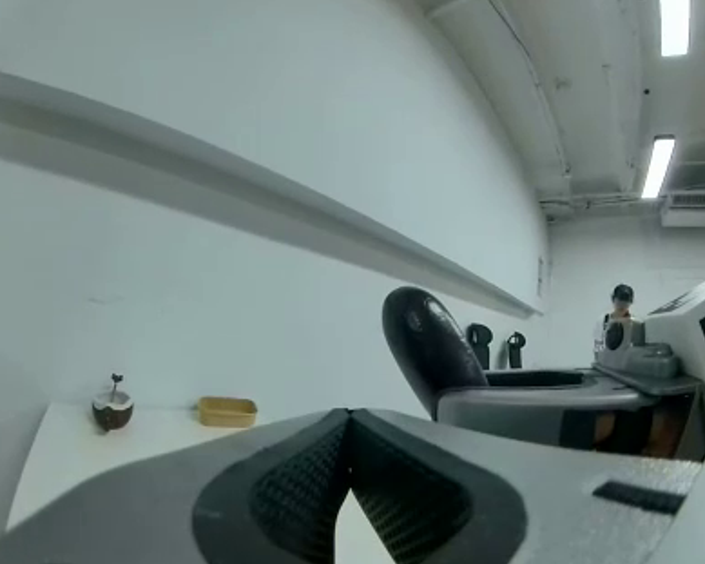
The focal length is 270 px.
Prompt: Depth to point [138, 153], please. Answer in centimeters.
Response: Roughly 60.7 centimeters from the viewpoint.

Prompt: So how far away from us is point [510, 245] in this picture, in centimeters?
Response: It's 240.2 centimeters away.

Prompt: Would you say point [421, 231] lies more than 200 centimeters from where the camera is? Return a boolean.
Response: false

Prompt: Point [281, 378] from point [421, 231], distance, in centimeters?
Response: 91.3 centimeters

